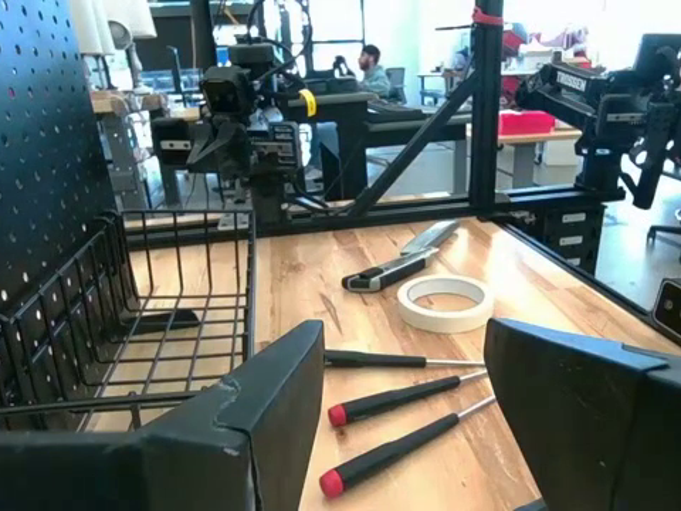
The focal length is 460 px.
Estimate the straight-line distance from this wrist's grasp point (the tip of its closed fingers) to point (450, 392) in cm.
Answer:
27.5

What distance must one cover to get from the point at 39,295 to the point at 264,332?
0.220 metres

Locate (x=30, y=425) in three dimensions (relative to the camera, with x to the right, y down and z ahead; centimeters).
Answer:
(-16.9, 9.2, 25.9)

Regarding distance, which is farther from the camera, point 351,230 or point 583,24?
point 583,24

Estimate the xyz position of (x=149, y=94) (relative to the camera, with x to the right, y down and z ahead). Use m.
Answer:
(-0.939, -0.796, 2.334)

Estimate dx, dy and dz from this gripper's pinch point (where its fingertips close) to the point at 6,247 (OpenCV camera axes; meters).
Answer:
(-0.205, -0.024, 0.160)

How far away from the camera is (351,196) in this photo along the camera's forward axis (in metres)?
1.352

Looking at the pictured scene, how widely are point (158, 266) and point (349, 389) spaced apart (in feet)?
1.326

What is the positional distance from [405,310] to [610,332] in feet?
0.648

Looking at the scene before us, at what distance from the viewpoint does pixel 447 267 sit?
0.592m

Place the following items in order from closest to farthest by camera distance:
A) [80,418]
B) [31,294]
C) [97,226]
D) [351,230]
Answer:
[31,294]
[80,418]
[97,226]
[351,230]

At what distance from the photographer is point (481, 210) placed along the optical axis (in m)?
0.785

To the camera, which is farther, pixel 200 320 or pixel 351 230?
pixel 351 230

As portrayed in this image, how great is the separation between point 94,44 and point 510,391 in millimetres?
2241

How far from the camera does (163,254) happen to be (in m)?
0.708

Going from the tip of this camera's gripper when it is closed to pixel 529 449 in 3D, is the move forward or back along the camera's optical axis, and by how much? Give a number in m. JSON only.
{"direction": "back", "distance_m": 0.023}

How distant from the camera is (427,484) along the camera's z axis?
0.918ft

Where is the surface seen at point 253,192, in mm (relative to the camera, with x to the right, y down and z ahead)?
(-138, -100, 743)

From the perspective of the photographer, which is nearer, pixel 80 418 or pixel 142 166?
pixel 80 418

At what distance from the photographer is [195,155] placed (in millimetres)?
522

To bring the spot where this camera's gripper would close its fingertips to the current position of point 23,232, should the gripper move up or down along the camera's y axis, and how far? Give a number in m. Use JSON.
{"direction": "up", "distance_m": 0.034}

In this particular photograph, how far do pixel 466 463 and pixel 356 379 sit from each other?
0.392 feet

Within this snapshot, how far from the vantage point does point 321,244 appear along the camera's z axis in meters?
0.706

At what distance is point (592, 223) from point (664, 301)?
1.489 feet

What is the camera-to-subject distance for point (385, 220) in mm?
774

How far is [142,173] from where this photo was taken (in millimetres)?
2197

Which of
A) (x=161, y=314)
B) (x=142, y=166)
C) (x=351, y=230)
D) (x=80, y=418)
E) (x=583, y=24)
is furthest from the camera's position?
(x=583, y=24)
